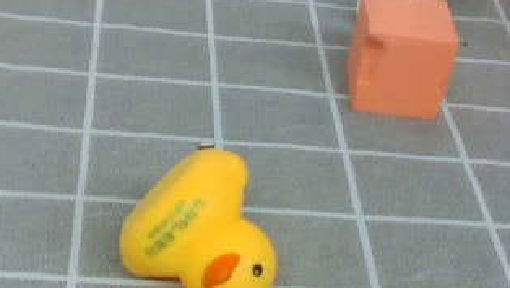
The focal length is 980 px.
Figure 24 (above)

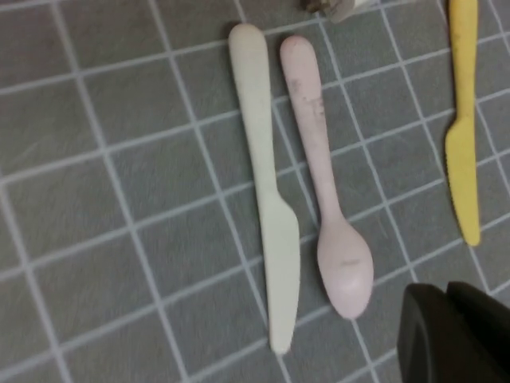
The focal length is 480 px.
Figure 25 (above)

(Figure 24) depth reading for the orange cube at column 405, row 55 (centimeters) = 37.5
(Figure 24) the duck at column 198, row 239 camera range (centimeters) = 27.4
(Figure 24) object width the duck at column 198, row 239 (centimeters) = 4.2
